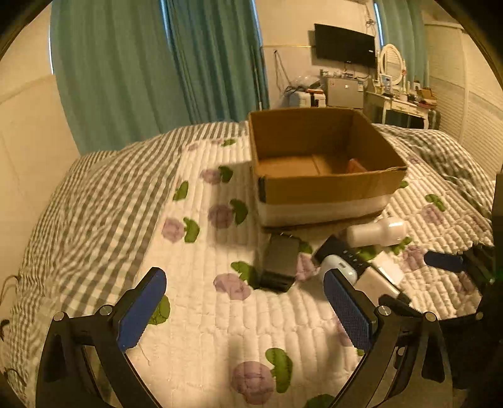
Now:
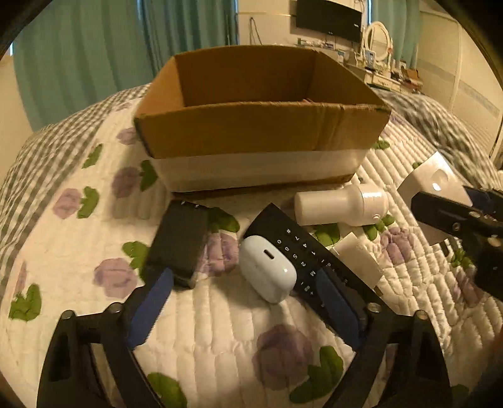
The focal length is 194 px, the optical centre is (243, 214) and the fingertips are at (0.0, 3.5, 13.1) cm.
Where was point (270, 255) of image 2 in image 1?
[343, 265]
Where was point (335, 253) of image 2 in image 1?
[374, 265]
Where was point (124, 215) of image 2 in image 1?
[226, 242]
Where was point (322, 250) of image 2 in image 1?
[366, 263]
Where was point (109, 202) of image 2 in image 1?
[210, 231]
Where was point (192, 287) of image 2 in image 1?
[286, 290]
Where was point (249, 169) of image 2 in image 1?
[322, 212]
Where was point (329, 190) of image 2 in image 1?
[368, 223]
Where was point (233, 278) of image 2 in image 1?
[313, 283]
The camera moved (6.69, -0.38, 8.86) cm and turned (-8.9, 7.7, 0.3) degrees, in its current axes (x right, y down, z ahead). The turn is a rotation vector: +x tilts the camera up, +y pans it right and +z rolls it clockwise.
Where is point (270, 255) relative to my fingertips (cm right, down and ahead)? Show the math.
In image 1: (343, 265)
Lens distortion: too large to triangulate
Depth: about 12.3 cm
Right of the camera = (x - centre x) * depth / focal length = (270 - 243) * 12.3 / 194 = 1.7 cm
Down from the camera = (y - centre y) * depth / focal length = (255 - 214) * 12.3 / 194 = 2.6 cm
Offset = (right, down, depth) - fingertips = (1.7, 2.6, 12.3) - (0.0, 3.5, 13.1) = (1.7, -0.9, -0.8) cm
Between the fingers? maybe
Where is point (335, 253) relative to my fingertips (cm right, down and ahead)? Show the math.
In image 1: (374, 265)
Lens distortion: too large to triangulate
Depth: about 14.6 cm
Right of the camera: about 7.6 cm
Down from the camera: about 3.2 cm
Offset = (right, down, depth) - fingertips = (7.6, 3.2, 14.6) - (0.0, 3.5, 13.1) = (7.6, -0.3, 1.5) cm
Between the fingers? no
